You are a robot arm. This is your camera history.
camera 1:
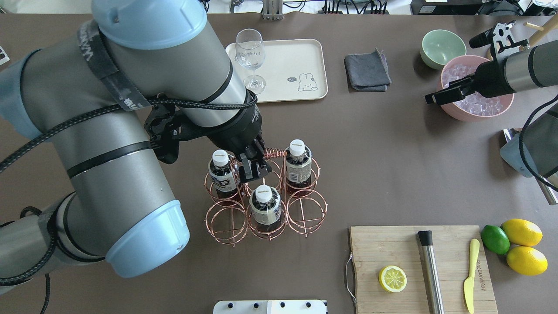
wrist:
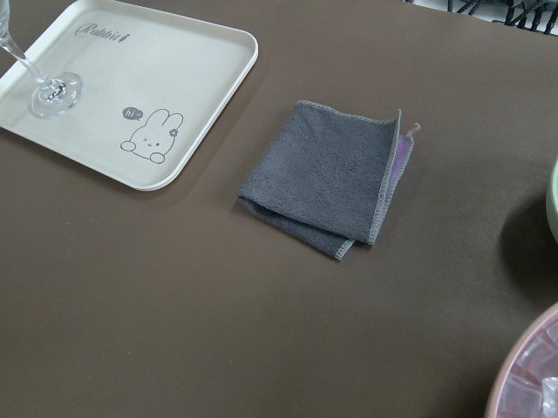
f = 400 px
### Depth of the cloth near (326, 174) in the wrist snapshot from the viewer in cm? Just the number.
36.2

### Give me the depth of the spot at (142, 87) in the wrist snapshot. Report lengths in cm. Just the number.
47.0

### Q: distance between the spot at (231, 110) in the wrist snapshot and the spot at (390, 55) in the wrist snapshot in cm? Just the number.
17.7

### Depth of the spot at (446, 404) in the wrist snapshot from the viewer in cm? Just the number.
27.5

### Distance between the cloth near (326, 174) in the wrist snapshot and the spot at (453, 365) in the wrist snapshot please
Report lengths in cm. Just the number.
18.0

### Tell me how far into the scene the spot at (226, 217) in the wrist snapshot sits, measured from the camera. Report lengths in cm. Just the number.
37.2

